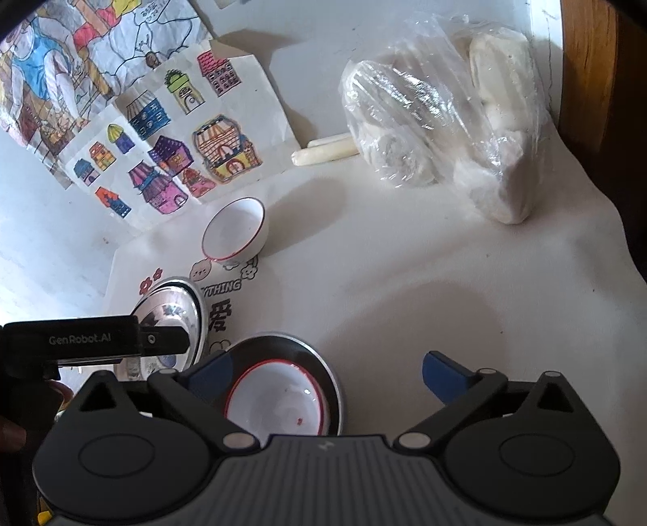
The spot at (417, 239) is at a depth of 10.6 inches.
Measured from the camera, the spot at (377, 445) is 2.1 inches away.
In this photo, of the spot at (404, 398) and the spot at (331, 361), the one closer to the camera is the spot at (404, 398).
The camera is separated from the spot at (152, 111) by 11.4 inches.
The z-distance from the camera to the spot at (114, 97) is 10.0 inches.
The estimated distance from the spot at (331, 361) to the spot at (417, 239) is 5.3 inches.
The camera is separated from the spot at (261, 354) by 8.7 inches.
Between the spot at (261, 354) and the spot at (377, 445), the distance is 7.1 inches.
